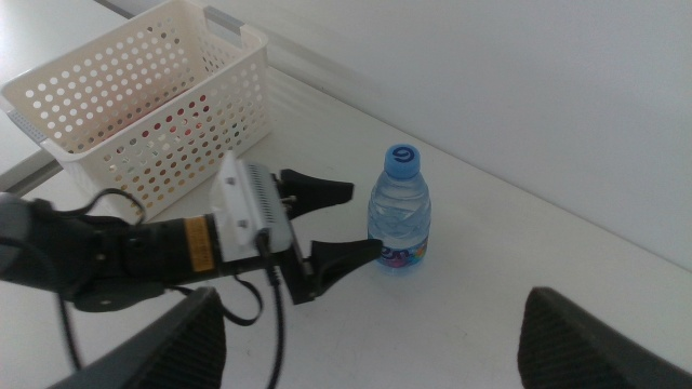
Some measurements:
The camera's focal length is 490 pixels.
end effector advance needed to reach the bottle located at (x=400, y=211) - 32.4 centimeters
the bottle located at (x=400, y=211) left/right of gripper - Right
